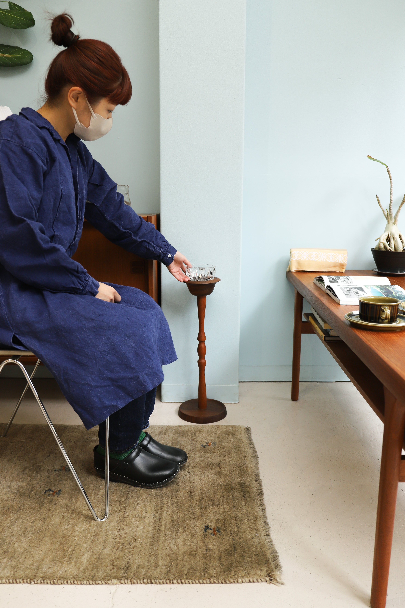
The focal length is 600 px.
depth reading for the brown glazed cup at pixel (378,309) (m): 1.5
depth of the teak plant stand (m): 2.3
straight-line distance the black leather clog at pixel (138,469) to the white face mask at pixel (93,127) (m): 1.0
